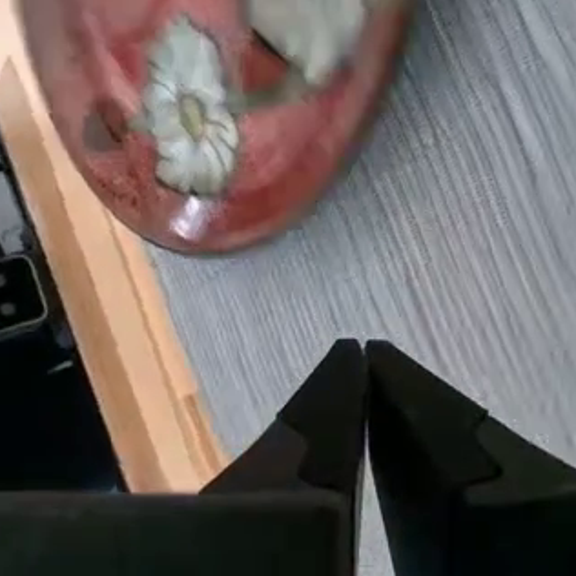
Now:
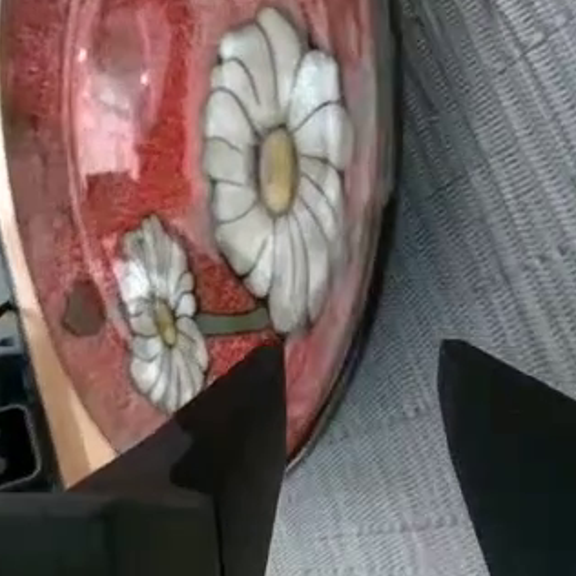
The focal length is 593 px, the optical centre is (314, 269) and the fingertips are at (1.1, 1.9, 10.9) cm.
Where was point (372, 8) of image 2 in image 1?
out of view
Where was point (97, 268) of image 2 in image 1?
[115, 85]
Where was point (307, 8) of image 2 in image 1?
out of view
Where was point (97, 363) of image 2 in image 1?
[122, 173]
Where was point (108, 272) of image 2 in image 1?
[128, 86]
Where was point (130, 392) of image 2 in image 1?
[158, 190]
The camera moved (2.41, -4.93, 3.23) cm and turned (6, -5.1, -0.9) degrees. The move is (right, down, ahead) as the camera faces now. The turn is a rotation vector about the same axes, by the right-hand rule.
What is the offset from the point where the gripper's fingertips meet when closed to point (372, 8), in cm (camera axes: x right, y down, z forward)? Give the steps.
In image 1: out of view, so can't triangulate
Estimated depth: about 11.2 cm
Right of the camera = (x - centre x) * depth / focal length = (372 - 314) * 11.2 / 593 = 1.1 cm
Down from the camera = (y - centre y) * depth / focal length = (8 - 269) * 11.2 / 593 = -4.9 cm
Offset = (right, down, depth) - fingertips = (1.1, -4.9, 11.2) - (1.1, 1.9, 10.9) = (0.0, -6.8, 0.3) cm
Between the fingers? no
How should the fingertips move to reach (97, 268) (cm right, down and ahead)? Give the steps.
In image 1: (115, 85)
Lens distortion: small
Without the rotation = (115, 85) rotated by (-6, 5.1, 0.9) degrees = (179, 152)
Parallax in y = 152 - 268 = -116 px
Pixels from centre = 152 - 269 = -117 px
Depth = (focal length * move down - pixels from centre * move ahead) / parallax = (593 * (-4.93) - (-117) * 3.23) / (-116) = (-2923.49 - (-377.91)) / (-116) = -2545.58 / (-116) = 21.9 cm
Right of the camera = (x - centre x) * depth / focal length = (97 - 314) * 21.9 / 593 = -8.0 cm
Down from the camera = (y - centre y) * depth / focal length = (268 - 269) * 21.9 / 593 = 0.0 cm
Offset = (right, down, depth) - fingertips = (-8.0, 0.0, 21.9) - (1.1, 1.9, 10.9) = (-9.1, -1.9, 11.0) cm
Between the fingers? no
